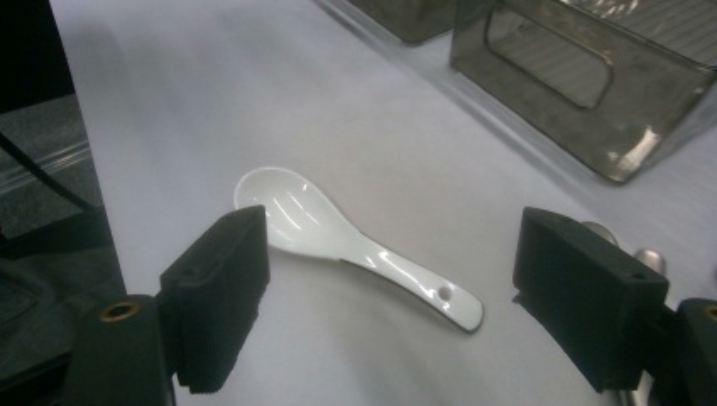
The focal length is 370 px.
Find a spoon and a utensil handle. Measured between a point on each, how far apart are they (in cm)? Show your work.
Spoon: pixel (310, 230), depth ≈ 19.8 cm
Utensil handle: pixel (438, 291), depth ≈ 16.6 cm
Gap across the image ≈ 6.7 cm
Depth gap = 19.8 − 16.6 = 3.2 cm
Distance = √(gap across the image² + depth gap²) = √(6.7² + 3.2²) = 7.4 cm
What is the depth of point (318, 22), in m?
0.327
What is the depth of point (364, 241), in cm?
18.8
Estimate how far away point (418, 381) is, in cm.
15.4
